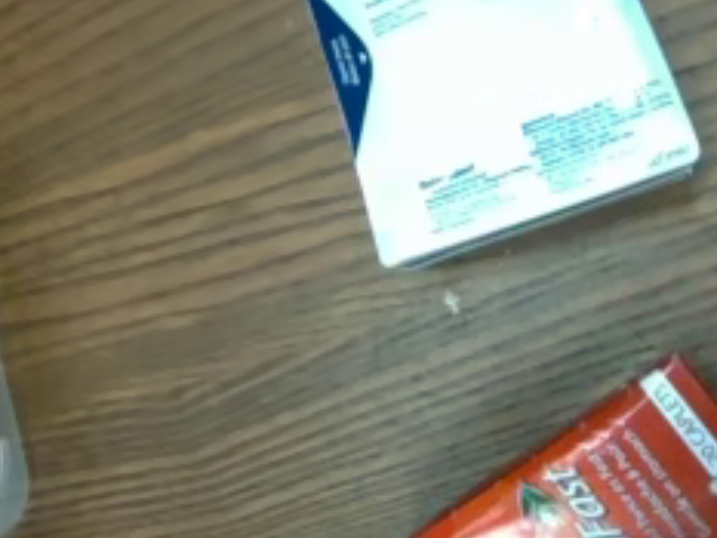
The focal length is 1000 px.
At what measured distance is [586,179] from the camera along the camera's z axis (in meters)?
0.237

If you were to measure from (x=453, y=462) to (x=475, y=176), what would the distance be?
0.086 metres

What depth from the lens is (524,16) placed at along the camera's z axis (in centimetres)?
24.1

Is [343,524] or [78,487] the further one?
[78,487]

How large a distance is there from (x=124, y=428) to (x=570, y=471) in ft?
0.458

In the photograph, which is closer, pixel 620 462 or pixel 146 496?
pixel 620 462

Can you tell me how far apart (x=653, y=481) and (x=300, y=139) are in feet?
0.448

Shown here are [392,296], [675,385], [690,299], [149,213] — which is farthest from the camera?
[149,213]

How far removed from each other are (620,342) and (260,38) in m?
0.137

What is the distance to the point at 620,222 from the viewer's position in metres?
0.273

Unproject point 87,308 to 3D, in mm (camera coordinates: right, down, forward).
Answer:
(-86, 12, 313)

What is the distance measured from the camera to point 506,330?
0.919 ft

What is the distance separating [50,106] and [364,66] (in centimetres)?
12.0

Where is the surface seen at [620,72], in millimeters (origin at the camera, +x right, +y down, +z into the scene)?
(61, -46, 235)

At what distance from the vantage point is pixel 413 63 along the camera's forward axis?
250mm

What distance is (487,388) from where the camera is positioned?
28.1 centimetres

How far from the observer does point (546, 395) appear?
0.908ft

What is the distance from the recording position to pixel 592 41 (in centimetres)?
23.6

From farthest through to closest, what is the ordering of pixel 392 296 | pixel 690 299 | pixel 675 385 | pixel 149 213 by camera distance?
pixel 149 213
pixel 392 296
pixel 690 299
pixel 675 385

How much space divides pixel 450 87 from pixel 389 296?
68 mm

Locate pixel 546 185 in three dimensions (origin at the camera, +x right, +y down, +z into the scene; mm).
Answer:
(44, -20, 240)

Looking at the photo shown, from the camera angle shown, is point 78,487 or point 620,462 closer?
point 620,462

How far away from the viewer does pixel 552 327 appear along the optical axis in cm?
27.7
